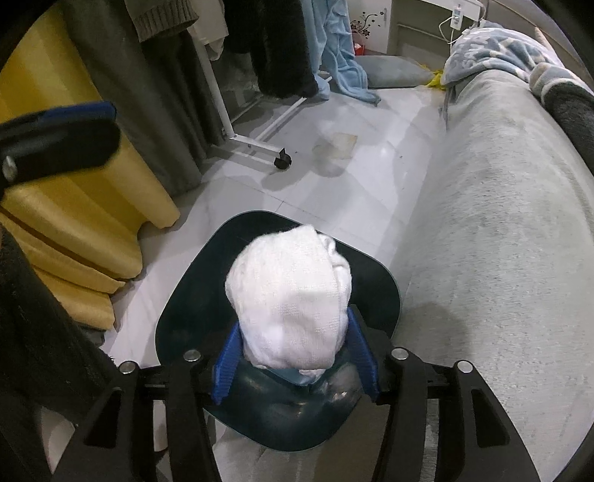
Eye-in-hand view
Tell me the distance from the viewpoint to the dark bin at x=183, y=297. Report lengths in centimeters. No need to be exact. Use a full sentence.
The distance from the camera to the dark bin at x=183, y=297 is 24 cm.
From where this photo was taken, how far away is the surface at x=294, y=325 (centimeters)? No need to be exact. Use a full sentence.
In camera coordinates, the surface at x=294, y=325 has a depth of 9 cm.
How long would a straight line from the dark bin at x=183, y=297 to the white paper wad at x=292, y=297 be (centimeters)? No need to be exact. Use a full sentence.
The distance from the dark bin at x=183, y=297 to the white paper wad at x=292, y=297 is 20 cm.
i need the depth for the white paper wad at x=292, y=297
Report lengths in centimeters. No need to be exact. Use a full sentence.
Looking through the camera, the white paper wad at x=292, y=297 is about 10 cm away.
